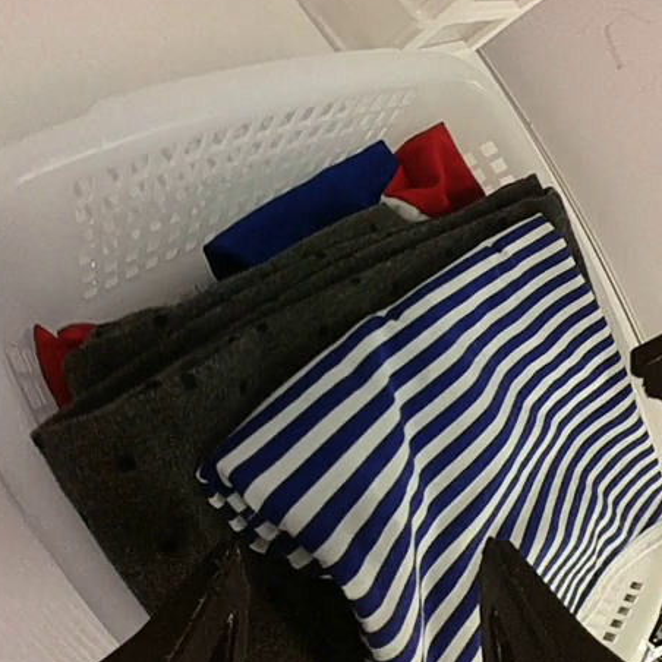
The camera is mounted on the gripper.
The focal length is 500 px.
Input: To put the folded blue-and-white striped garment at (484, 391) where the basket at (205, 186) is, should it go right or left in the photo?
Output: left
Input: Which way along the image's horizontal axis does the dark grey cloth at (132, 435) need to go to meet the folded blue-and-white striped garment at (484, 391)? Reply with left or right.
Output: right
Input: Imagine the robot picked up the dark grey cloth at (132, 435) and placed it at the basket at (205, 186). Would it have moved the object closer to the camera or farther from the camera?
Output: farther
Input: Would advancing the gripper 50 millimetres along its pointing direction carry the fingertips beyond the point level with the folded blue-and-white striped garment at (484, 391)? Yes or no?
Output: No.
Input: quick one: in the image, would the folded blue-and-white striped garment at (484, 391) go down or up to get to the basket at (205, 186)?
Output: up
Input: Toward the basket at (205, 186), does the dark grey cloth at (132, 435) need to move up or down in the image?
Output: up
